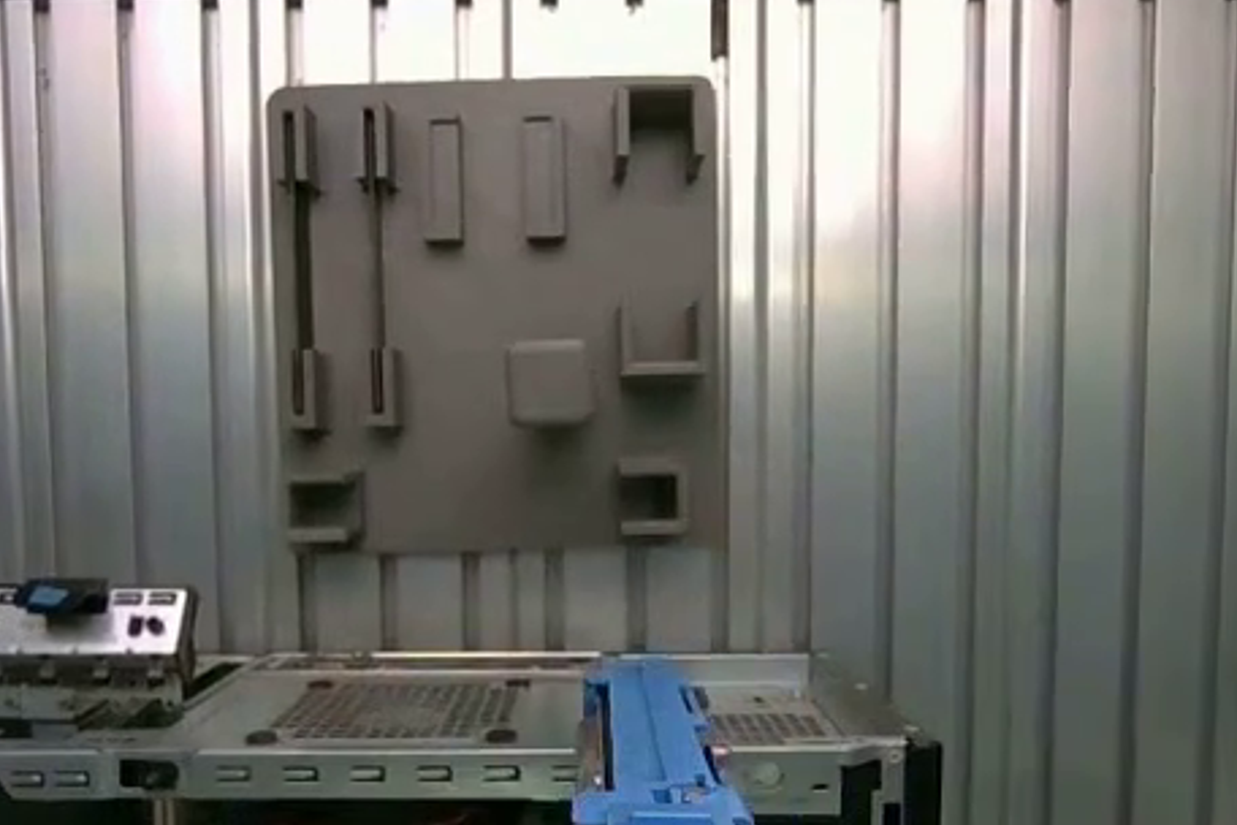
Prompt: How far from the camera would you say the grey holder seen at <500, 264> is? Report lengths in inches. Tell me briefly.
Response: Its depth is about 19.5 in.

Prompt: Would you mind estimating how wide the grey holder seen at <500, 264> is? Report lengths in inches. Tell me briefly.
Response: Approximately 7.9 in.

